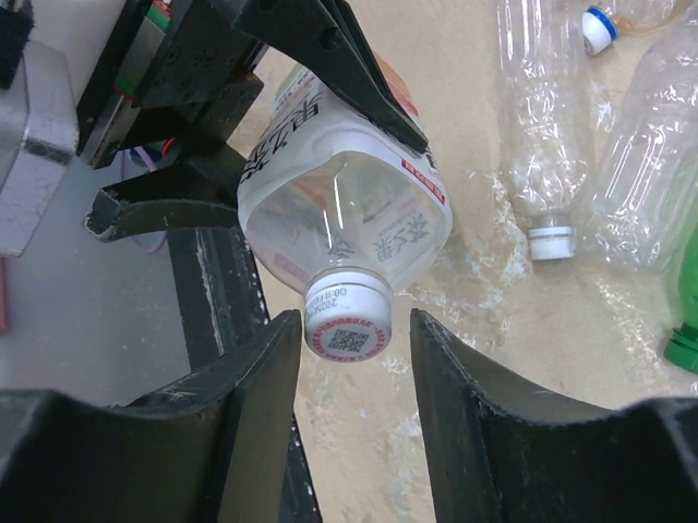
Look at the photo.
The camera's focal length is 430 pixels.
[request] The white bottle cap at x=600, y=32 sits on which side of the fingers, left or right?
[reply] right
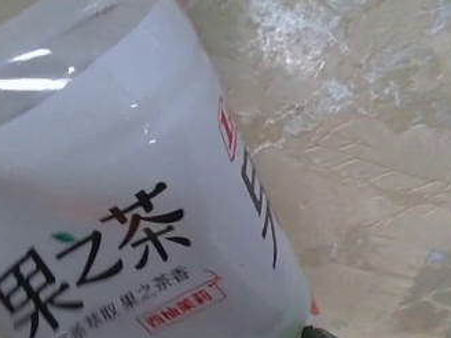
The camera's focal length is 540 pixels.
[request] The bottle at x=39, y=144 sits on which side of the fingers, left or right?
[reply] left
